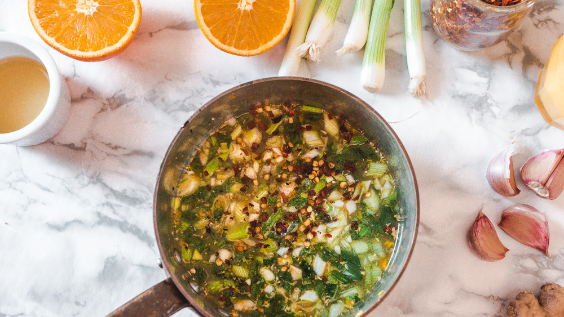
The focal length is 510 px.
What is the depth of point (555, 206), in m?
0.332
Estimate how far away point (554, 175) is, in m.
0.319
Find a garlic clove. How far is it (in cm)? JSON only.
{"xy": [503, 171], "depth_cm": 31.8}
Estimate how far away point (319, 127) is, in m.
0.326
